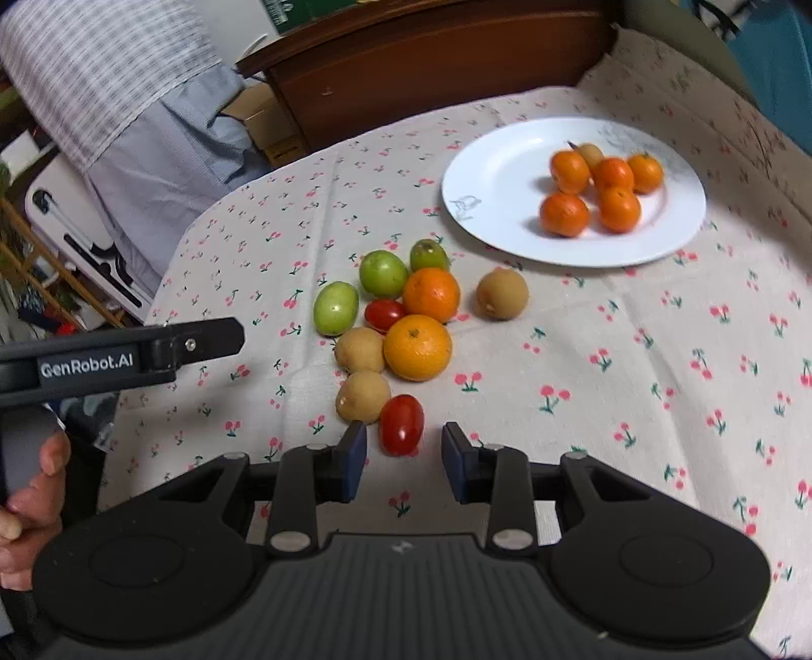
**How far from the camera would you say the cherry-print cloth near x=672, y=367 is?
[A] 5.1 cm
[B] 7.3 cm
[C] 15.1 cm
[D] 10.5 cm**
[C]

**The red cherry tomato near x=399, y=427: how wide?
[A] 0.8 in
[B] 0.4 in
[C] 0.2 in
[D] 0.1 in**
[A]

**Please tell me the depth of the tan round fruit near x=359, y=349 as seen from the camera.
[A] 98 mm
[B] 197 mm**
[B]

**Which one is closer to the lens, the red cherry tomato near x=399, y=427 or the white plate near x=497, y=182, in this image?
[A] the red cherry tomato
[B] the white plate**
[A]

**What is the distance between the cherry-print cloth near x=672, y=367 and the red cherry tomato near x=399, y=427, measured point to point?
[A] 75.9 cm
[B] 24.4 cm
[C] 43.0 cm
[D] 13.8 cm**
[D]

